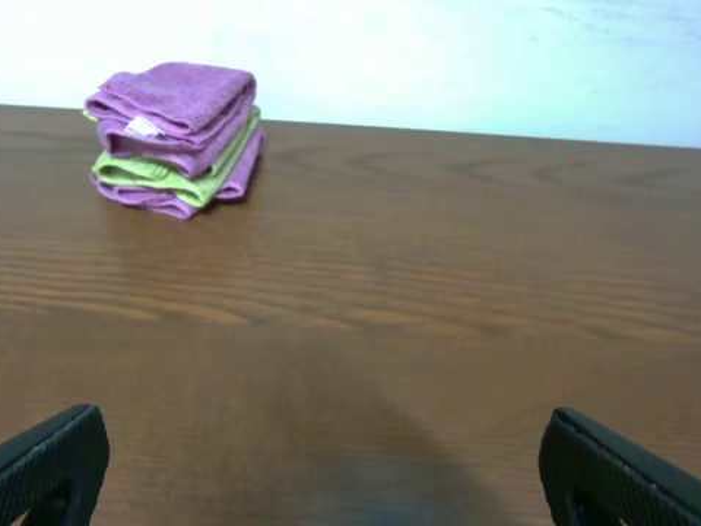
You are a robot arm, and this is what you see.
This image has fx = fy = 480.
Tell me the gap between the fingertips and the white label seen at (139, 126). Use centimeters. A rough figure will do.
33 cm.
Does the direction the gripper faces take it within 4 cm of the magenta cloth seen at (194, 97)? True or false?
False.
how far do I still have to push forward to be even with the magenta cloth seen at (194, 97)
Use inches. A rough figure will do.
14 in.
